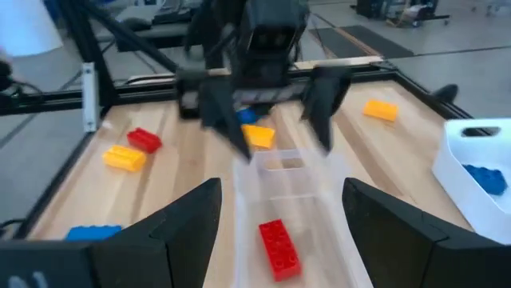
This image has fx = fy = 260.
**Question:** To put a marker next to the yellow block at 121,157 on the side farthest from the small yellow-orange studded plastic brick at 378,109, should it go on the right or left of the yellow block at 121,157 in the photo?
1: left
2: right
**Answer:** 1: left

**Question:** If you covered the half of the photo that does show the blue block at 490,180, which half would stay visible, right or left?
1: right
2: left
**Answer:** 2: left

**Question:** If some code reports x(the yellow block at 121,157) < x(the red block at 281,252) for this photo, which way across the image, left or right, does its x-axis run?
1: left
2: right
**Answer:** 2: right

**Question:** Once the image is turned upside down by a half-turn rotation, is the blue block at 490,180 on the right or left of the red block at 281,252?
1: left
2: right
**Answer:** 1: left

**Question:** If an object at the centre and the small yellow-orange studded plastic brick at 378,109 were listed from right to left, would the small yellow-orange studded plastic brick at 378,109 be listed before or after the centre object?
1: after
2: before
**Answer:** 2: before

